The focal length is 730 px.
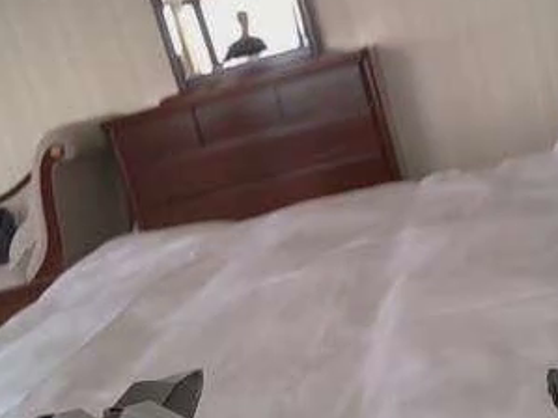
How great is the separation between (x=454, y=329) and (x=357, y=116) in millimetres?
2278

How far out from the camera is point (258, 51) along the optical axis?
3.32m

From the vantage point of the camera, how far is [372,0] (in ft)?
10.56

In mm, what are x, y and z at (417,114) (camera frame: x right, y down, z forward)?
(631, -426, 3287)

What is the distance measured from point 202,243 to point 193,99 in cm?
175.9

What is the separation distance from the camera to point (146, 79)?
11.441 feet

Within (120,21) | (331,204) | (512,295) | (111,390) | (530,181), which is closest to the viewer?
(512,295)

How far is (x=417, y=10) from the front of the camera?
10.459ft

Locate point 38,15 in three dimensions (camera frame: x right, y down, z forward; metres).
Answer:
(-1.117, -0.901, 3.518)

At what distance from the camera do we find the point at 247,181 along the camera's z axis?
118.81 inches

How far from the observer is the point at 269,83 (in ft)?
9.56

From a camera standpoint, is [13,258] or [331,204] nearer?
[331,204]

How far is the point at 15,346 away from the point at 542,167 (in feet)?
2.98

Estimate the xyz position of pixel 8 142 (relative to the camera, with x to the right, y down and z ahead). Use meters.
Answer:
(-1.317, -0.322, 3.697)

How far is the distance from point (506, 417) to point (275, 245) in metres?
0.66

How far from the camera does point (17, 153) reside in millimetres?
3701

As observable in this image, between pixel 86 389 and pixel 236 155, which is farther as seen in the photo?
pixel 236 155

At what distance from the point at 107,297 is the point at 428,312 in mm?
572

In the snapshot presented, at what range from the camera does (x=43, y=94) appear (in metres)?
3.60

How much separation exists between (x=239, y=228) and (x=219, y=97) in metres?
1.70

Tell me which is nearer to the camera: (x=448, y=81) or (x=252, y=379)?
(x=252, y=379)

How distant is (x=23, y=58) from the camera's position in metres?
3.58

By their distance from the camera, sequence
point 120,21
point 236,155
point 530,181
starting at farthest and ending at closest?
point 120,21
point 236,155
point 530,181
